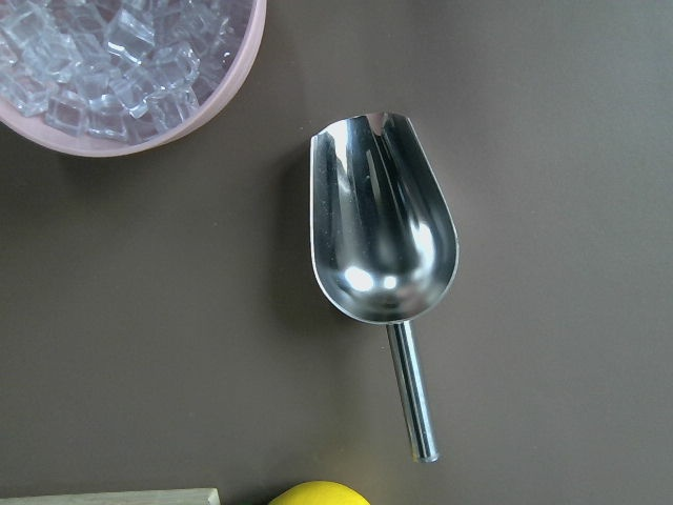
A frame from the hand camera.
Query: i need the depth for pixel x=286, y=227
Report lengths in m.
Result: About 0.373 m
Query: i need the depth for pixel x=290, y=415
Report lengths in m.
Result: About 0.391 m
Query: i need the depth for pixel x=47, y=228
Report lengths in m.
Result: About 0.396 m
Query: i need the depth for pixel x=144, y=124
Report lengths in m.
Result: About 0.303 m
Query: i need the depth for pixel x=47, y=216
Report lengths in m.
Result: About 0.395 m
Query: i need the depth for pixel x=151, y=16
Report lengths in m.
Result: About 0.311 m
